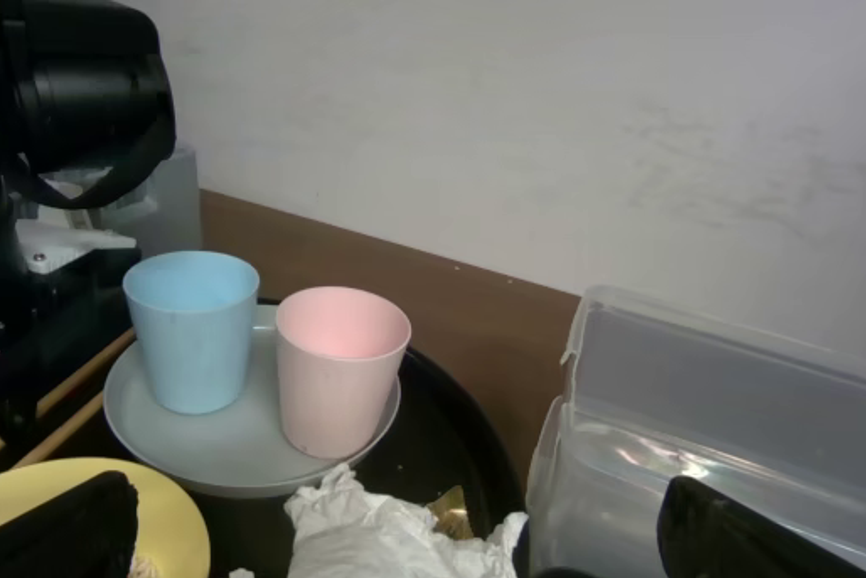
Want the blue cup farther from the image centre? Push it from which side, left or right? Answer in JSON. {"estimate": "right"}
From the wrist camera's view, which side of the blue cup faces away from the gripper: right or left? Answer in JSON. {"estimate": "left"}
